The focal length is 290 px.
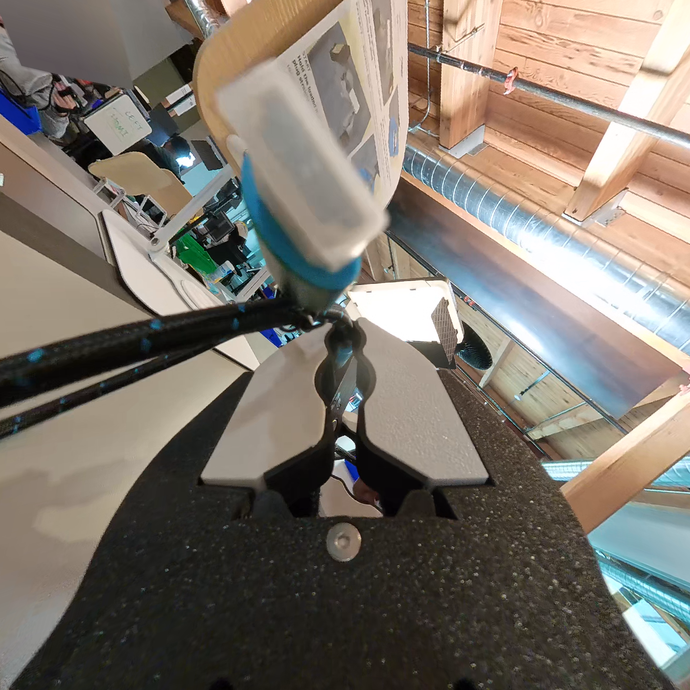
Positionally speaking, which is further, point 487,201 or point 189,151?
point 189,151

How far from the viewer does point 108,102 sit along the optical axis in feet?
5.94

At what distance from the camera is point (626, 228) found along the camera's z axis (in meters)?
2.00

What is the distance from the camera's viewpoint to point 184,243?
1.95 metres

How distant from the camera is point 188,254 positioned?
1960mm

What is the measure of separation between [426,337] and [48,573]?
0.77 metres

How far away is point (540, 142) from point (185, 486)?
10.170ft

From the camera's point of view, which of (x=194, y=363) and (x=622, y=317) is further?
(x=622, y=317)

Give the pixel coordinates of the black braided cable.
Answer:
(111, 347)

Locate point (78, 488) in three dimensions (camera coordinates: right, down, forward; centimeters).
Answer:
(-10.4, 5.6, 11.2)

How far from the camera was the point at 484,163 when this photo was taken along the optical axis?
256.3 centimetres

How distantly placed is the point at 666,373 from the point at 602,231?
3.351 ft

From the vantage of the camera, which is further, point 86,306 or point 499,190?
point 499,190

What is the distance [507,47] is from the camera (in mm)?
2028

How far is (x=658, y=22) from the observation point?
4.651 ft

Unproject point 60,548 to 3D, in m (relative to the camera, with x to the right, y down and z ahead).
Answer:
(-0.094, 0.068, 0.096)

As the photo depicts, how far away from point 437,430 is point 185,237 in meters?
2.39

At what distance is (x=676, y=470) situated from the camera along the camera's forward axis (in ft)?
6.61
